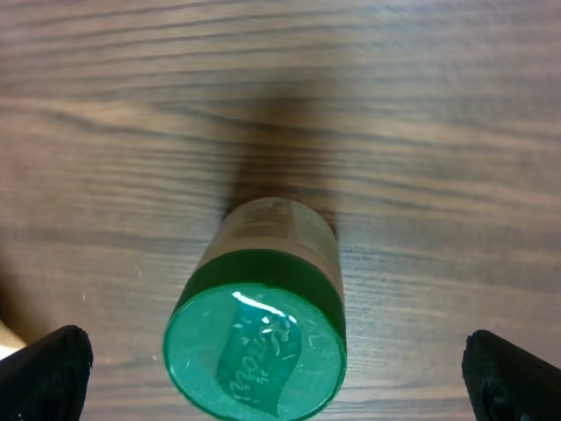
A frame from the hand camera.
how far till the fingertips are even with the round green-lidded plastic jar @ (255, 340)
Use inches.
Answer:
Around 0.9 in to go.
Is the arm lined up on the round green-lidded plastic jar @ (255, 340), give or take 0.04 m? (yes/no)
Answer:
yes
